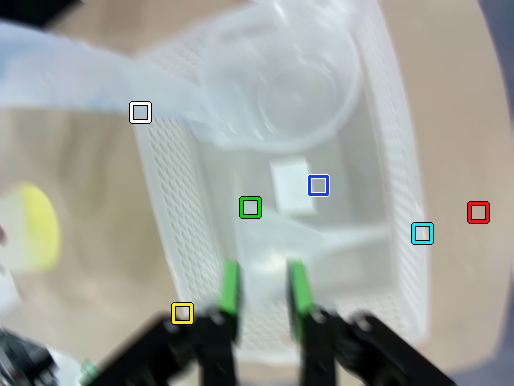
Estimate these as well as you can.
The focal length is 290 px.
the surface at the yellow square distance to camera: 0.345 metres.
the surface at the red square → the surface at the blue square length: 0.175 metres.
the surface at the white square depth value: 0.163 metres.
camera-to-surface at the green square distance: 0.298 metres.
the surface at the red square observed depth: 0.240 metres.
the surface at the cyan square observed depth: 0.192 metres.
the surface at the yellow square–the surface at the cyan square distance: 0.294 metres.
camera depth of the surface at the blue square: 0.277 metres.
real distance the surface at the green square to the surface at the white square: 0.162 metres.
